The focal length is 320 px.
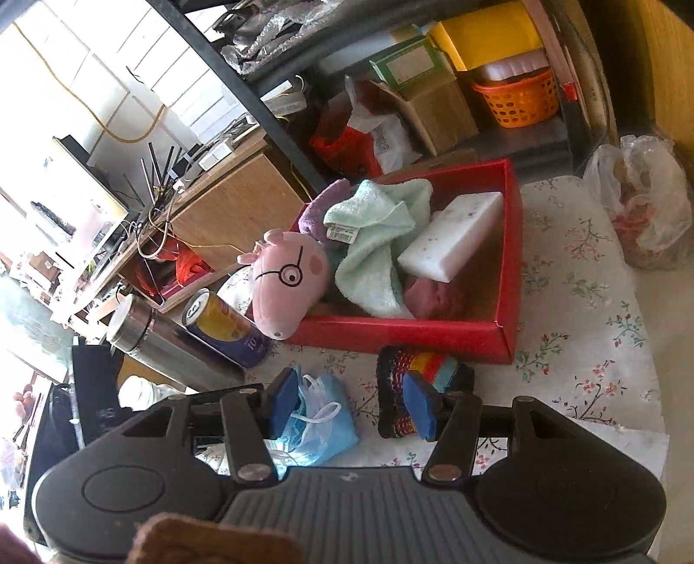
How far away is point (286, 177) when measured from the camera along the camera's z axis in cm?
65.8

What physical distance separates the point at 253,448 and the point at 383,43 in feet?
3.19

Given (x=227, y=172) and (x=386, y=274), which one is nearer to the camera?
(x=386, y=274)

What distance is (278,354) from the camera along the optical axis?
1.301ft

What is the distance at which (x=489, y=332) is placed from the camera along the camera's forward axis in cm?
19.8

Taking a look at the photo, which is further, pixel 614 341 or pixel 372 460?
pixel 372 460

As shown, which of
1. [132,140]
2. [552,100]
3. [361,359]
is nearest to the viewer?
[361,359]

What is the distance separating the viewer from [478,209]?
24.8 centimetres

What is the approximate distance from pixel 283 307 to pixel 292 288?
0.72 inches

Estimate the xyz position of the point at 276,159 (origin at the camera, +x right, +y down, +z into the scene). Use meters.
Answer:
(-0.156, -0.302, 0.631)

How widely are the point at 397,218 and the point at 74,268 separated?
1937 mm

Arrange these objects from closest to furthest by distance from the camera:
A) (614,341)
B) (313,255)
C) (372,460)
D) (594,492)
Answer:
(594,492)
(614,341)
(372,460)
(313,255)

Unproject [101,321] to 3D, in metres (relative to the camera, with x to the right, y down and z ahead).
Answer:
(-1.335, 0.106, 1.360)

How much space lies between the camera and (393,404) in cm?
26.2

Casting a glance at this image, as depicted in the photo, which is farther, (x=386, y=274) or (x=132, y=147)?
(x=132, y=147)

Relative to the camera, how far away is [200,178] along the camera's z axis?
74.2 centimetres

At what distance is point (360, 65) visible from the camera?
733mm

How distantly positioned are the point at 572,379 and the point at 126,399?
17.43 inches

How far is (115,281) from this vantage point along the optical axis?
102.9 cm

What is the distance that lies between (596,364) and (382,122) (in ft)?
2.03

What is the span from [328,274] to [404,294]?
0.08 m

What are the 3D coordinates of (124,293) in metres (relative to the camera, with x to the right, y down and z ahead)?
(-0.856, -0.032, 1.012)

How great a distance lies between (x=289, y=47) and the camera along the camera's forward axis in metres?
0.41
